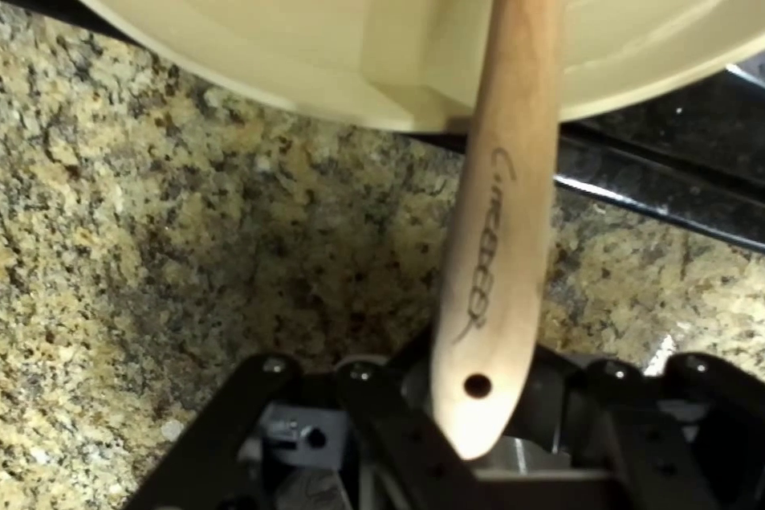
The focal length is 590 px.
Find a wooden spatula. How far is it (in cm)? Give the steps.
Pixel: (498, 243)
Opposite edges: (453, 220), (550, 234)
Span in pixels = √((550 − 453)² + (234 − 220)²) = 98 px
Real span ≈ 2.0 cm
Distance = focal length × real span ÷ span in pixels = 590 × 2.0 ÷ 98 = 12.0 cm
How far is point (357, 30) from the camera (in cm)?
18.0
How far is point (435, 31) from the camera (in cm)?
17.8
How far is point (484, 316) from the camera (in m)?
0.12
